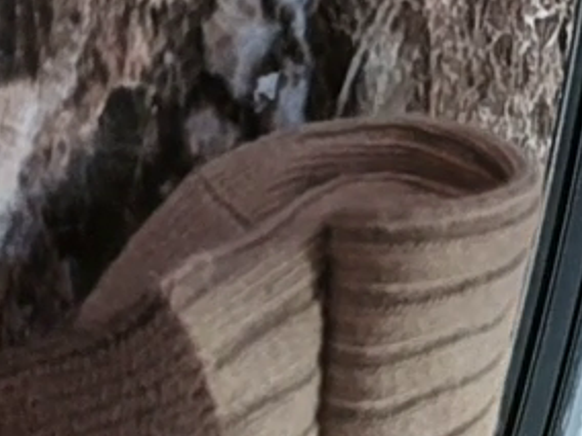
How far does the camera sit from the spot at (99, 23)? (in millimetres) 68 mm.
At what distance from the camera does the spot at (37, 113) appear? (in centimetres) About 6.5 cm.
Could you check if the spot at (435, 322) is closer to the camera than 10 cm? Yes
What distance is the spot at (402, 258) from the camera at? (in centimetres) Around 6.8 cm.
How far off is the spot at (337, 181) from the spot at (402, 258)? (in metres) approx 0.012 m
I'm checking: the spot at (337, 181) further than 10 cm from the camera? No
